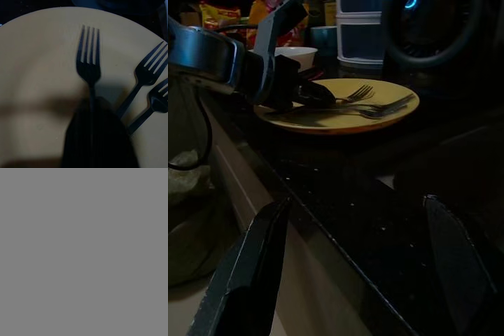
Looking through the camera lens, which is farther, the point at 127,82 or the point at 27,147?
the point at 127,82

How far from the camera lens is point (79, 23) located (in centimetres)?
11.7

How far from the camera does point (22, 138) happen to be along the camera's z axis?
10.0 centimetres

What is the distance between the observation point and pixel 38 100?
10.7 cm

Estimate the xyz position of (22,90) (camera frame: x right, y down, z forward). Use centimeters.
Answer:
(-4.5, 0.5, 10.4)

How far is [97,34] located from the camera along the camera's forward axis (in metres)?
0.123

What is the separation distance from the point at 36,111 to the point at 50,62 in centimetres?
4.4

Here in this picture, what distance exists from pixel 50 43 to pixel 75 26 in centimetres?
2.4

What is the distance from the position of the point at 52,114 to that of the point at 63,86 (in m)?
0.025

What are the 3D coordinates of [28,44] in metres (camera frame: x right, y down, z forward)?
(-0.042, -0.030, 0.107)

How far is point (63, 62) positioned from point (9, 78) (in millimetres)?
46

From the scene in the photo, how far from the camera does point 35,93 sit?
108 millimetres

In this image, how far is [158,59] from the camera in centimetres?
12.6

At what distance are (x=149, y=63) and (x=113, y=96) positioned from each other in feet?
0.154

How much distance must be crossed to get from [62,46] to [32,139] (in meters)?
0.076

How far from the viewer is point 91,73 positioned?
117 millimetres

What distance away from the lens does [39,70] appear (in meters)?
0.120

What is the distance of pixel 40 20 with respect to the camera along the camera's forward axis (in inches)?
4.25

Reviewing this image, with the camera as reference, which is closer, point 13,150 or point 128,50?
point 13,150

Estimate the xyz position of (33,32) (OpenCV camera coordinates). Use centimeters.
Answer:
(-3.8, -3.9, 10.7)
